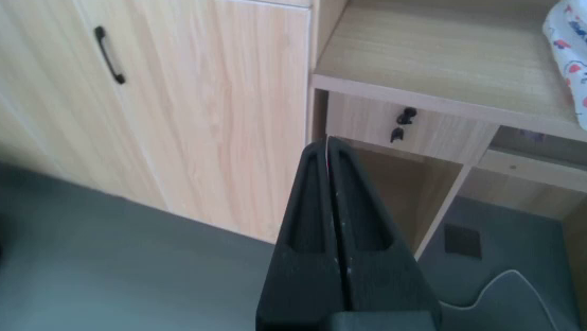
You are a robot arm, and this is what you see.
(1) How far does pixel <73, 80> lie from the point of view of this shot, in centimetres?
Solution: 80.2
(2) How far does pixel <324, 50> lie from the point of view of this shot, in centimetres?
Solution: 67.0
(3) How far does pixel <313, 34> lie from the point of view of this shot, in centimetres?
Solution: 58.0
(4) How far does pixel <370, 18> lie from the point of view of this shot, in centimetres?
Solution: 74.9
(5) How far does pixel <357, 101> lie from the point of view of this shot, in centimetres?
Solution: 64.7
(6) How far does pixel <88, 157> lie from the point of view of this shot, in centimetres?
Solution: 103.7
